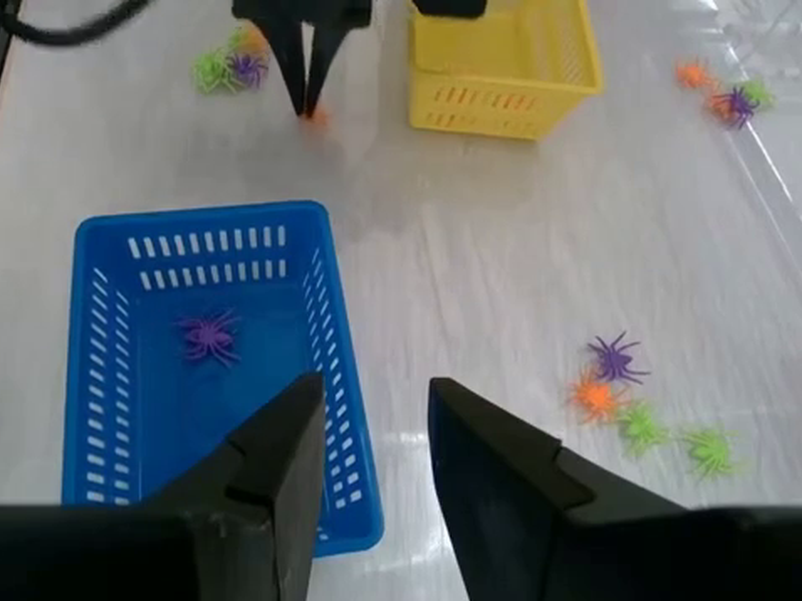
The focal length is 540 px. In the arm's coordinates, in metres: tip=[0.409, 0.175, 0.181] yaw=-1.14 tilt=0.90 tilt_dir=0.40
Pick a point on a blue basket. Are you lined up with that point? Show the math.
Blue basket: at (212, 361)
Spot straight below the gripper: (350, 508)
Gap right in the picture: about -0.067 m
Gap up in the picture: about 0.077 m
Picture right, in the arm's axes = (cos(yaw), sin(yaw)) = (cos(-1.14), sin(-1.14)) = (0.418, -0.909)
Picture up, in the arm's axes = (-sin(yaw), cos(yaw)) = (0.909, 0.418)
Move = gap right * picture right + gap up * picture up = -0.067 * (0.418, -0.909) + 0.077 * (0.909, 0.418) = (0.042, 0.093) m
New position = tip + move = (0.409, 0.175) + (0.042, 0.093) = (0.451, 0.268) m
Length of the move = sqrt(0.042^2 + 0.093^2) = 0.102 m
Lined up (within 0.02 m)? 0.102 >= 0.02, so no
